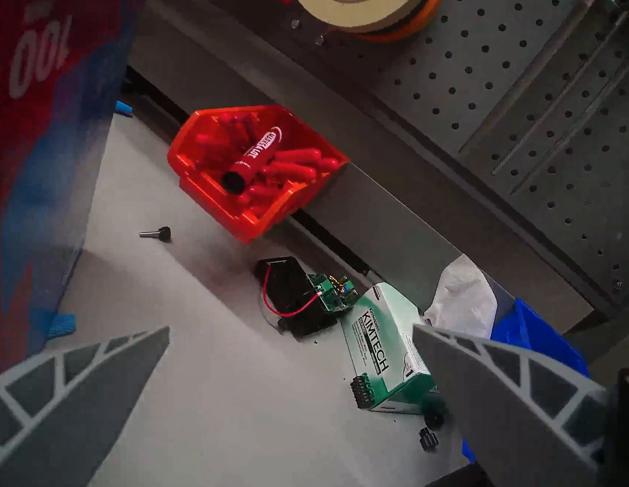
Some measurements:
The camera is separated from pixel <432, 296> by 40.4 cm.
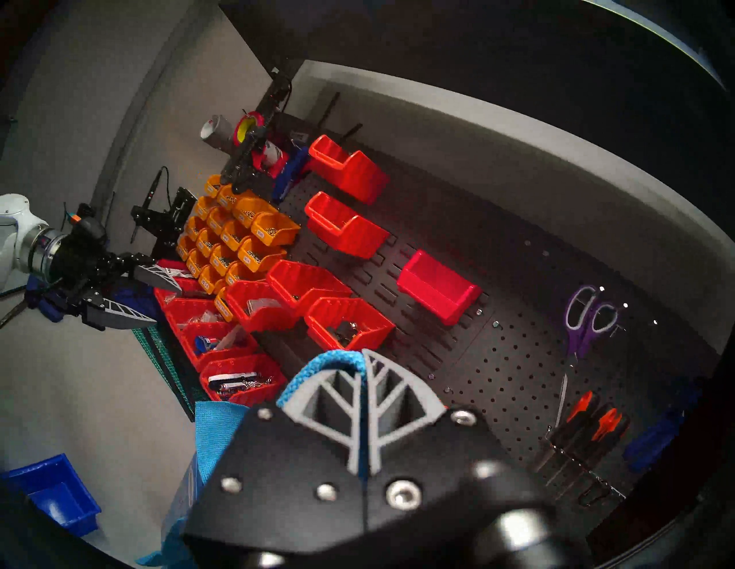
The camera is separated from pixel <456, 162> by 66.8 cm.
